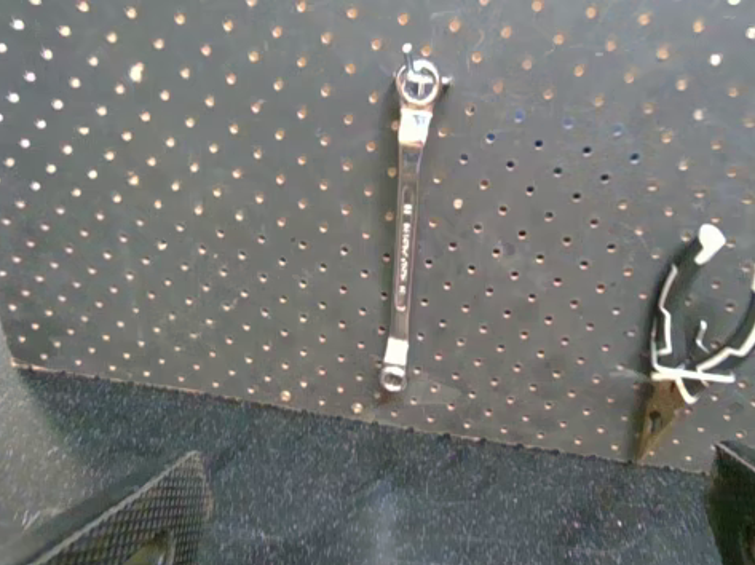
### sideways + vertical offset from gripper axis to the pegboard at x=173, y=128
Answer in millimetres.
Move the gripper 169 millimetres left and 25 millimetres up.

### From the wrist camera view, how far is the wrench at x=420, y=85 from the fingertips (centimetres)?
Around 22.2 centimetres, I'd say.

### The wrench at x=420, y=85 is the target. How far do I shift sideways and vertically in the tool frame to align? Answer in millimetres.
The in-plane displacement from the gripper axis to the wrench at x=420, y=85 amounts to 26 millimetres left and 49 millimetres up.

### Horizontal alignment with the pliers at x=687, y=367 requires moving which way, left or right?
Hmm, right.

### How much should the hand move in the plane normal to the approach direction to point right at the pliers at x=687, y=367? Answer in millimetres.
The in-plane displacement from the gripper axis to the pliers at x=687, y=367 amounts to 128 millimetres right and 98 millimetres down.

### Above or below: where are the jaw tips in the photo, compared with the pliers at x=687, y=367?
The jaw tips appear below the pliers at x=687, y=367 in the photo.

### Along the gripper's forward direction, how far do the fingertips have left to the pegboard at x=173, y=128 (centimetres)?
Around 22.2 centimetres to go.

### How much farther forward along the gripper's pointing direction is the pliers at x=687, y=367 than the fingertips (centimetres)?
18.2 centimetres more.

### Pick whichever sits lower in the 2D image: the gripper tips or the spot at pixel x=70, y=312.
The gripper tips are lower in the 2D image.

